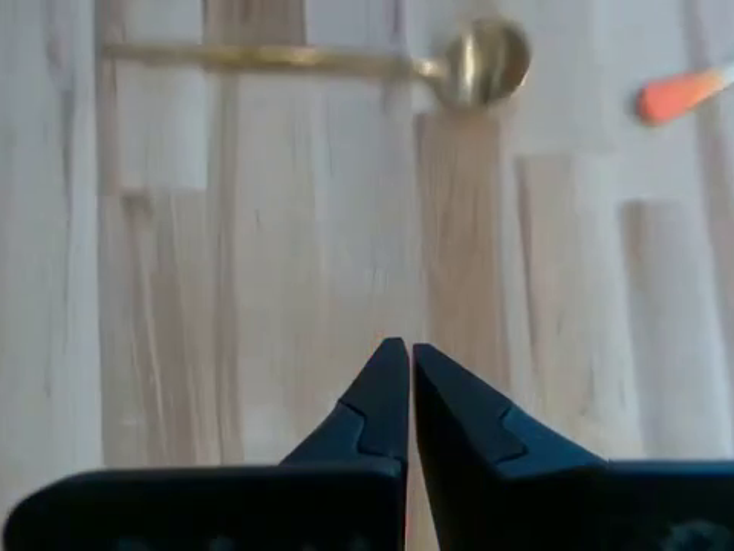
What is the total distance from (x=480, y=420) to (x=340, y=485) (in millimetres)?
40

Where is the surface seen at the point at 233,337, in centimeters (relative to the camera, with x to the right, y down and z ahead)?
(-5.4, 2.5, 20.1)

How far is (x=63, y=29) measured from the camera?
20.4 centimetres

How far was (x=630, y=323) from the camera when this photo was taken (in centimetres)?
21.8

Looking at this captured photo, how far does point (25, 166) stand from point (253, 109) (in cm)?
9.3

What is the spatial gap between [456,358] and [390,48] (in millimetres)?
138

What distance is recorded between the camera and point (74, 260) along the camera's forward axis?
19.7 cm

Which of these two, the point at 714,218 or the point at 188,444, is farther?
the point at 714,218

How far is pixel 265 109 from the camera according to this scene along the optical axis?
210 mm

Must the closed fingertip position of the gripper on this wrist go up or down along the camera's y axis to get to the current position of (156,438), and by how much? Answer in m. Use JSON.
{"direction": "down", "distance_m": 0.045}

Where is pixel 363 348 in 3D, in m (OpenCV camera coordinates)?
(-0.001, 0.030, 0.206)

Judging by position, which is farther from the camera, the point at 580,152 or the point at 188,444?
the point at 580,152

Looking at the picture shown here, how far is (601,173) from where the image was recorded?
223 mm

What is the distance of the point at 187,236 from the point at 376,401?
6.00 inches

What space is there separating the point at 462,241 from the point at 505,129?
55 mm

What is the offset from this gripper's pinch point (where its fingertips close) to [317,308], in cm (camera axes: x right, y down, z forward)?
(-3.2, -0.5, 9.6)

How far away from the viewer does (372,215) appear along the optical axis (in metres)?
0.211

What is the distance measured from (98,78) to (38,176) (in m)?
0.047

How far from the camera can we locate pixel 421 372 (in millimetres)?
87

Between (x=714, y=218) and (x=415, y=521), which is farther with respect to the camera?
(x=714, y=218)

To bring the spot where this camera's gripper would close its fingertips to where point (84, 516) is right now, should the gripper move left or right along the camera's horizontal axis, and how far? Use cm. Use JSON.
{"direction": "left", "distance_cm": 3.2}

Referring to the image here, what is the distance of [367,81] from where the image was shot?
8.47 inches

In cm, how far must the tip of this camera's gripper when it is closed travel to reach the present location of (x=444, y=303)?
10.4

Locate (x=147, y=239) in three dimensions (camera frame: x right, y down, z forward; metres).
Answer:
(-0.088, -0.014, 0.200)

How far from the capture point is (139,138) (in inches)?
8.01
